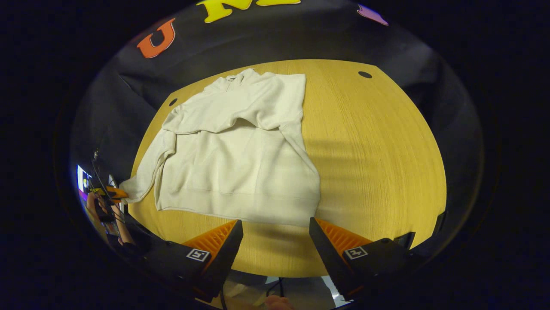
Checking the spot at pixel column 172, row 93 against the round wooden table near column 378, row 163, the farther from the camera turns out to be the spot at pixel column 172, row 93.
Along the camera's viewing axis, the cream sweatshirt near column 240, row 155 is 27.0 cm out.
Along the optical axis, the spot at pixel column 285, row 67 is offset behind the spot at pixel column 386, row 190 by 23.2 cm.
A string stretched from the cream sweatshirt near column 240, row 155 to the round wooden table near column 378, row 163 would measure 27.6 cm.
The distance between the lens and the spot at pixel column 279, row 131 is 26.7 cm.
